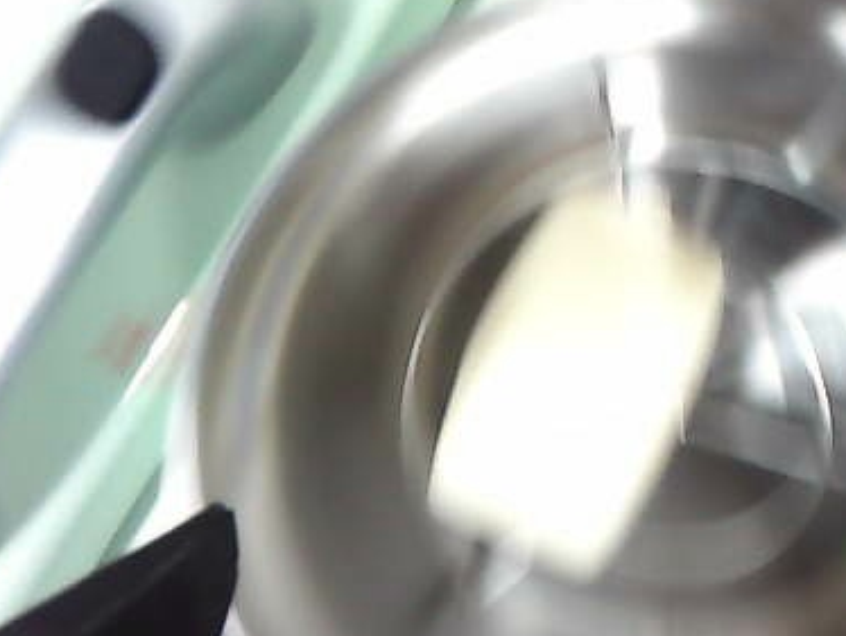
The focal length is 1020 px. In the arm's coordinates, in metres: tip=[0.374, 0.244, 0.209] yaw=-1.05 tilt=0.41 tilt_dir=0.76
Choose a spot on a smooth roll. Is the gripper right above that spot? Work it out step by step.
Smooth roll: at (575, 374)
Where the gripper would land: (603, 473)
Offset right in the picture ≈ -0.005 m
Offset up in the picture ≈ 0.017 m
Picture right, in the arm's axes = (cos(yaw), sin(yaw)) = (cos(-1.05), sin(-1.05)) = (0.498, -0.867)
Picture up, in the arm's axes = (-sin(yaw), cos(yaw)) = (0.867, 0.498)
Move = offset right × picture right + offset up × picture up = -0.005 × (0.498, -0.867) + 0.017 × (0.867, 0.498) = (0.012, 0.013) m
Goal = tip + move = (0.374, 0.244) + (0.012, 0.013) = (0.386, 0.257) m
Length of the move = √(0.012² + 0.013²) = 0.018 m
Lined up (within 0.02 m)? 0.018 < 0.02, so yes
